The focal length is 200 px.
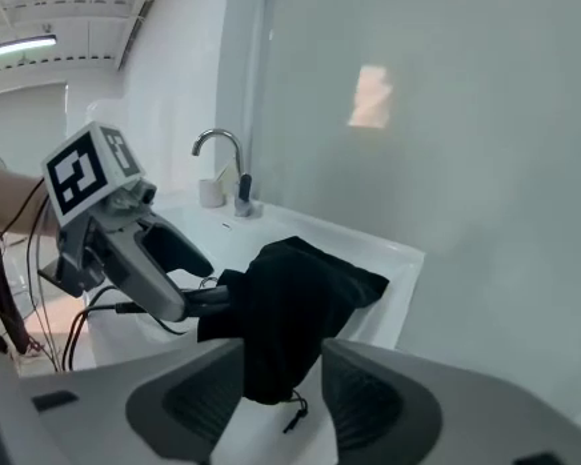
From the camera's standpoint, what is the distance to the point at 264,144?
763 mm

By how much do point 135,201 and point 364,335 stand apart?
1.006 ft

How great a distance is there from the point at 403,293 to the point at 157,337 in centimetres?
45.3

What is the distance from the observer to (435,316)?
1.633 ft

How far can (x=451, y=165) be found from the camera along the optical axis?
16.13 inches

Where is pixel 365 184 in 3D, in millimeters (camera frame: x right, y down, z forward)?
(217, -139, 559)

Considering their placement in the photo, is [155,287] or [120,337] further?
[120,337]

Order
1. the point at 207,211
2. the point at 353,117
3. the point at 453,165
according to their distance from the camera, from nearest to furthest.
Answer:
1. the point at 453,165
2. the point at 353,117
3. the point at 207,211

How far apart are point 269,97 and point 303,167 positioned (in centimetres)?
32.0

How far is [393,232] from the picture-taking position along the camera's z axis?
53.8 centimetres

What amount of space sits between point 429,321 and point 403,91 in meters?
0.647

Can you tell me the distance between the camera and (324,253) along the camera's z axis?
434 mm

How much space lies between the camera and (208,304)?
171 mm

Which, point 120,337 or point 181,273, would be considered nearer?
point 120,337

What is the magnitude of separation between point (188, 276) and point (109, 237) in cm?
44.8

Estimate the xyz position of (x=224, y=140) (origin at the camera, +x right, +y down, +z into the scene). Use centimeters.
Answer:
(-26.6, -37.9, 76.1)

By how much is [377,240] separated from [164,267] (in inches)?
16.39

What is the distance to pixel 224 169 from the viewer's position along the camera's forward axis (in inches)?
27.01

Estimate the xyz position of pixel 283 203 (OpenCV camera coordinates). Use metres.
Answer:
(-0.027, -0.113, 0.766)

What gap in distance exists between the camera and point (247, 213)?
61.5 cm

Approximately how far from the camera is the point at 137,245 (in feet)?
0.481

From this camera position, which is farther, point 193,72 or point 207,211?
point 193,72

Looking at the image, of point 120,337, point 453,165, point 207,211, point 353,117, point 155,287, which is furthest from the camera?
point 207,211
